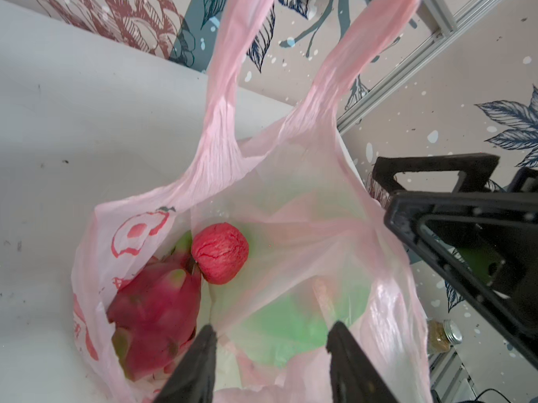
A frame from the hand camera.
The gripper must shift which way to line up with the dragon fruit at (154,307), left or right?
left
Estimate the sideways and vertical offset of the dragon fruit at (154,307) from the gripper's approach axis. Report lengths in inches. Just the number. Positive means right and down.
[-4, 5]
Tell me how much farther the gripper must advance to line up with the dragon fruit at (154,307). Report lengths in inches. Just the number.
4
